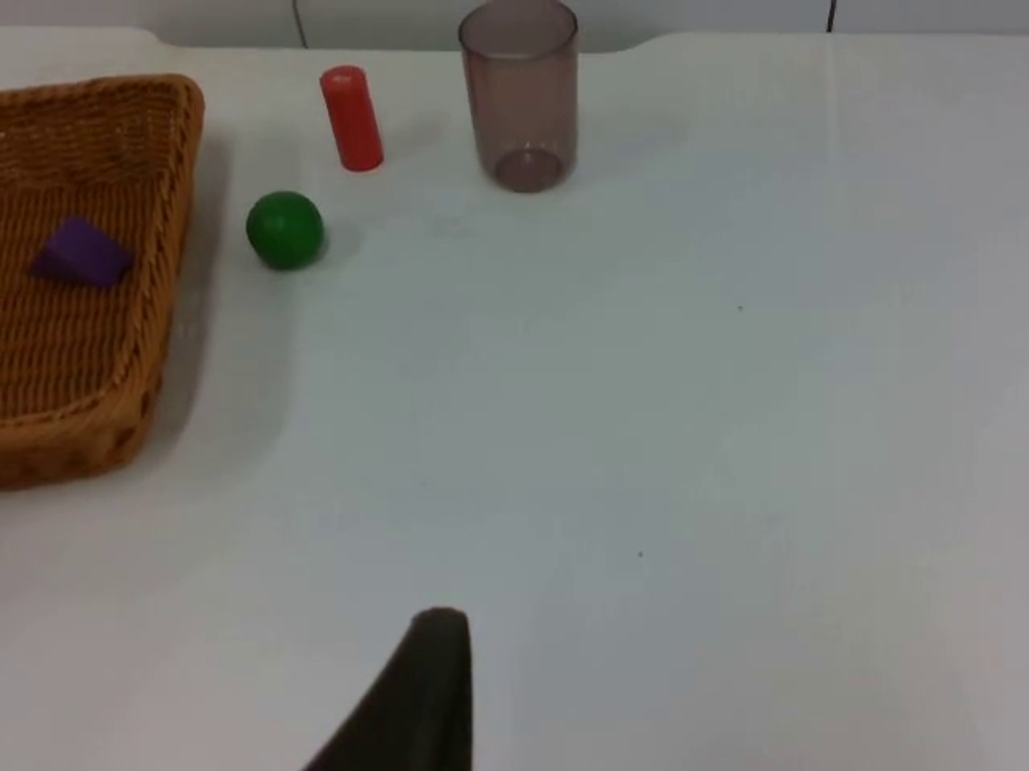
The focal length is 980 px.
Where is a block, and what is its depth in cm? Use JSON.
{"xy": [86, 256], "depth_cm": 56.6}
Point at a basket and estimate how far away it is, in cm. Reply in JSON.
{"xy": [169, 241], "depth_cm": 52.5}
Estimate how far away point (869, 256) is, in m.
0.565
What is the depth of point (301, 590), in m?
0.444
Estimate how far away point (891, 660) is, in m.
0.400
